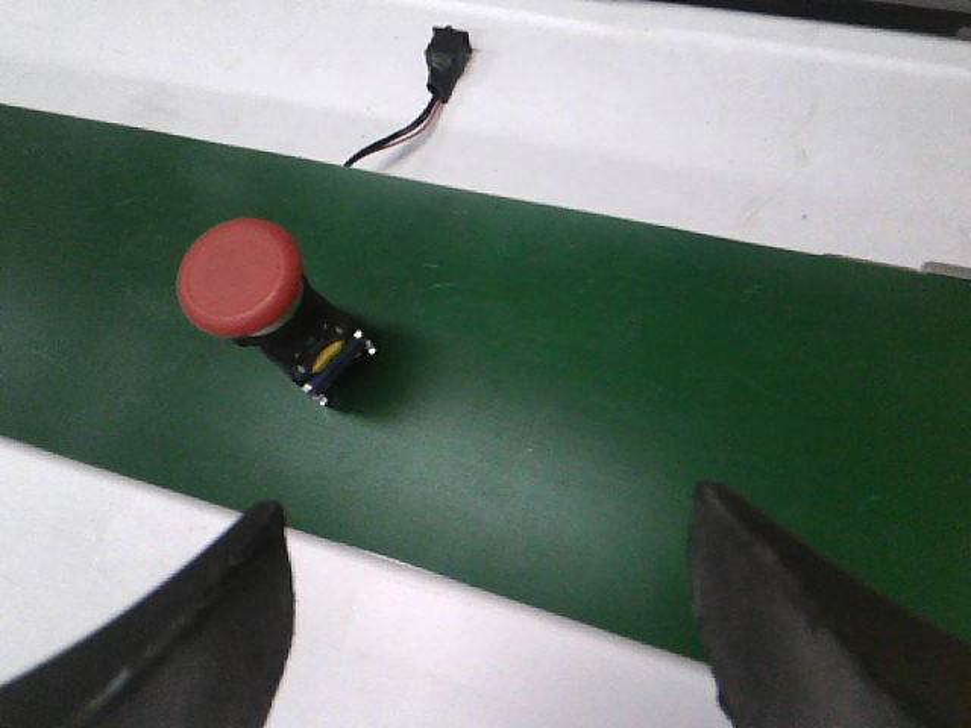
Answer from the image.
With the gripper camera view in mind, would the red button be narrower than 2 inches? (yes/no)
=> Yes
Can you tell me if the small black connector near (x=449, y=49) is right or left of the red button in this shot?
=> Right
If the robot picked up the red button and set it down at the small black connector, would the object move farther from the camera or closer to the camera?
=> Farther
